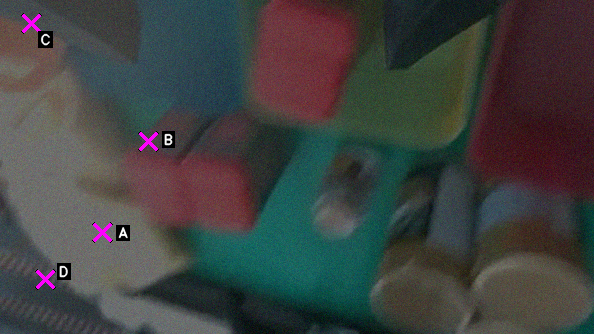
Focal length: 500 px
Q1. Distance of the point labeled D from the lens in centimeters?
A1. 286.7 centimetres.

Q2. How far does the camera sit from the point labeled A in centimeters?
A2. 49.3 centimetres.

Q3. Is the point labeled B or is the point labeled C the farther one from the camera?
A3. The point labeled B.

